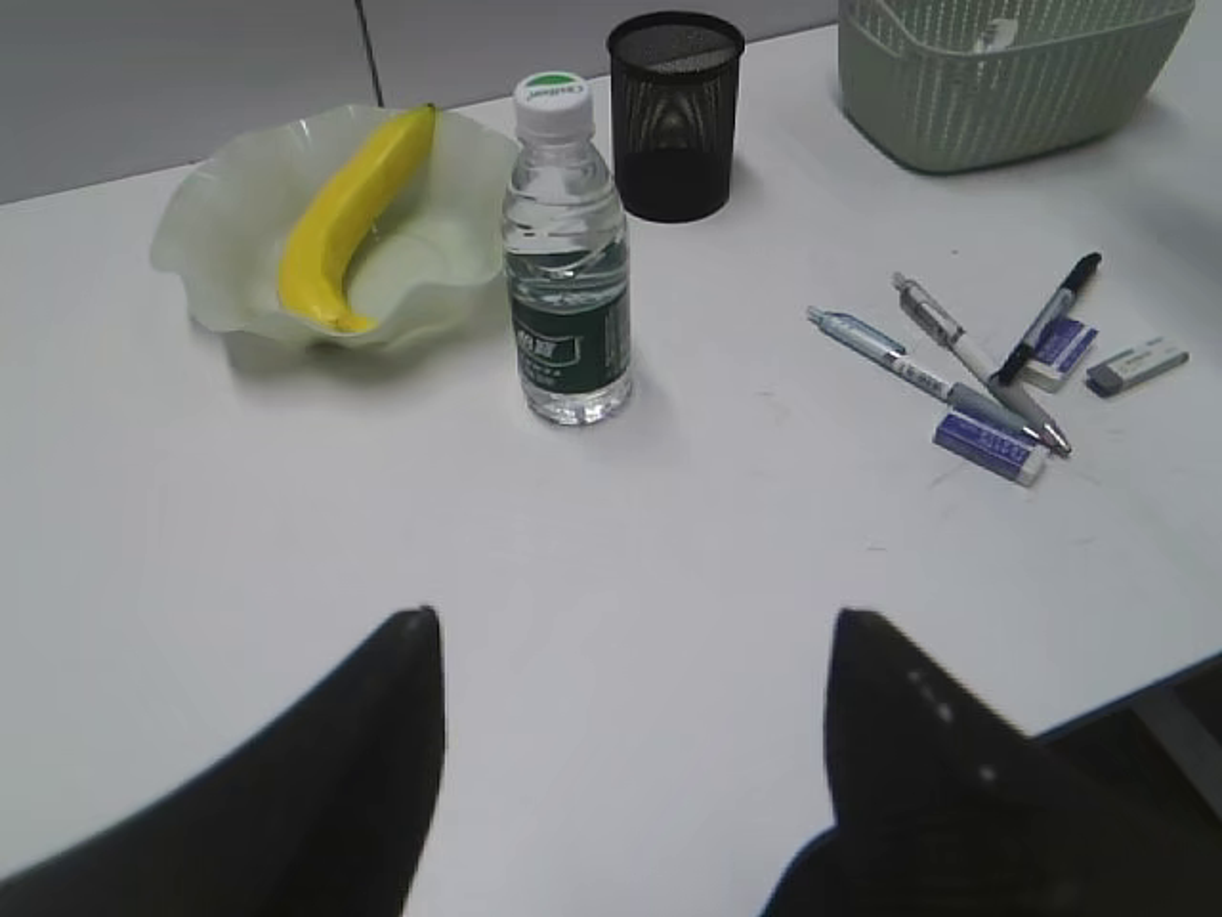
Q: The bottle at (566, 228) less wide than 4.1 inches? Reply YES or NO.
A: YES
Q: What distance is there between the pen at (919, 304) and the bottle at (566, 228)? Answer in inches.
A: About 9.1 inches.
